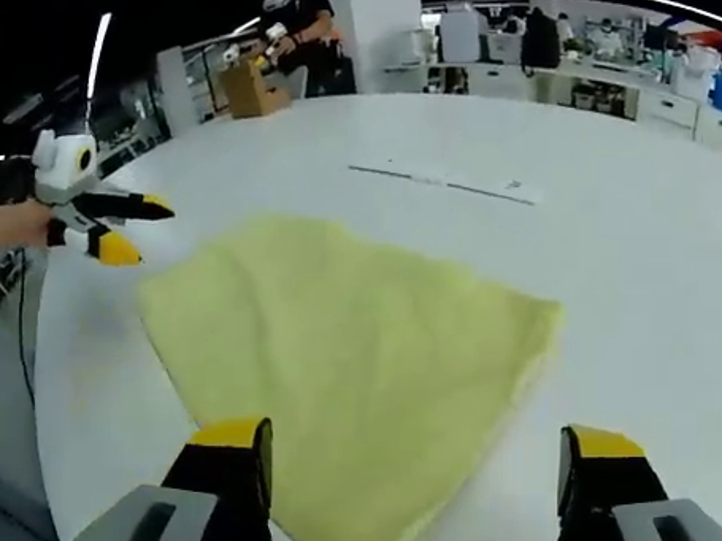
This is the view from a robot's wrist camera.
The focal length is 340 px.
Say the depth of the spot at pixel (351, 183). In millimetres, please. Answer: 461 mm.
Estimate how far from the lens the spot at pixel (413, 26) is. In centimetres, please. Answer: 250.4 cm.
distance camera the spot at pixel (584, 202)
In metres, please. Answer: 0.325 m.
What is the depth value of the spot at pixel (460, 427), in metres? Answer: 0.163 m.
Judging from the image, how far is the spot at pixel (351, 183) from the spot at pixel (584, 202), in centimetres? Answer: 30.9 cm.
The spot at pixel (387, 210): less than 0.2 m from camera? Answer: No.
